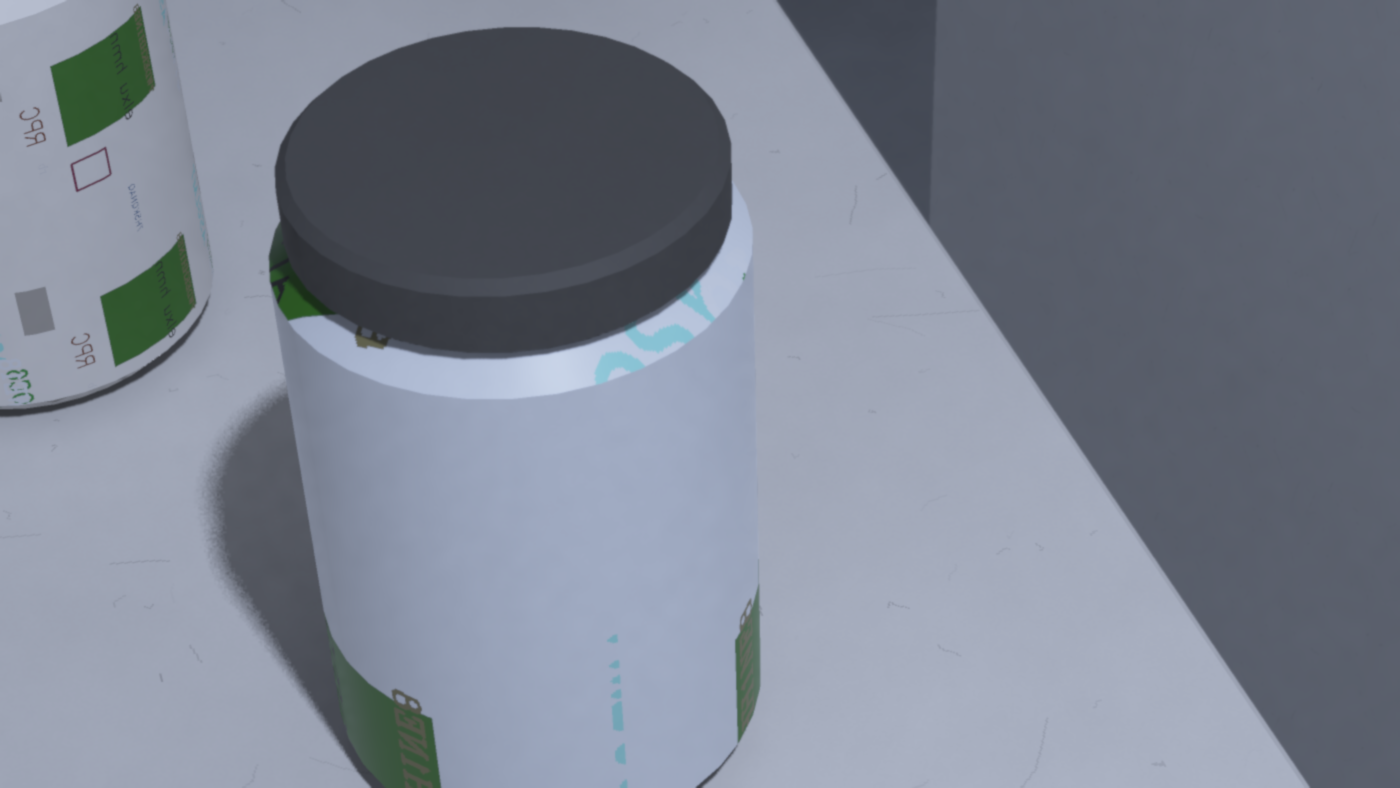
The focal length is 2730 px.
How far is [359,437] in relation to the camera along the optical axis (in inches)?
17.56

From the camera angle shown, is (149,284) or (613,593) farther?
(149,284)

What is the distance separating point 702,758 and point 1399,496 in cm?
48.1

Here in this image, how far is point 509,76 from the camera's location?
1.522 ft

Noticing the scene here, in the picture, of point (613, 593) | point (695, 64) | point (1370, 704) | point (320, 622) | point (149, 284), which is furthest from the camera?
point (1370, 704)

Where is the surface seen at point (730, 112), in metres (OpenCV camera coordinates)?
(0.008, -0.071, 0.684)

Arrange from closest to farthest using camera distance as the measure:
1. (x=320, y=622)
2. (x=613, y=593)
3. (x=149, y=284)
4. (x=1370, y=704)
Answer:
(x=613, y=593)
(x=320, y=622)
(x=149, y=284)
(x=1370, y=704)

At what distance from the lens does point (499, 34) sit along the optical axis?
1.555 feet

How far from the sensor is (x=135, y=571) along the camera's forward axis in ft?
1.848

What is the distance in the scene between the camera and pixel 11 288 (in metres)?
0.576

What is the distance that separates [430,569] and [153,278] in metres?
0.166

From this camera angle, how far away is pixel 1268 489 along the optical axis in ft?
3.348

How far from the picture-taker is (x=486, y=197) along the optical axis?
0.437m

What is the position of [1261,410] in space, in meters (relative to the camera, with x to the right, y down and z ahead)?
(0.208, 0.006, 1.011)

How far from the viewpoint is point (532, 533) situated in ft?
1.474

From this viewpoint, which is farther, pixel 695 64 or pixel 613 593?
pixel 695 64

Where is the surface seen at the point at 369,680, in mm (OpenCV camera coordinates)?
(-59, 51, 490)

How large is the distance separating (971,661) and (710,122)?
140 millimetres

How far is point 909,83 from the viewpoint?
2.003m

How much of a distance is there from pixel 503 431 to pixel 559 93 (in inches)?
2.45

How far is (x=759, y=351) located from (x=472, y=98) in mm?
167

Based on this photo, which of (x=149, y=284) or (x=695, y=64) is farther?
(x=695, y=64)

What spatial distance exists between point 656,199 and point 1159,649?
0.163 meters
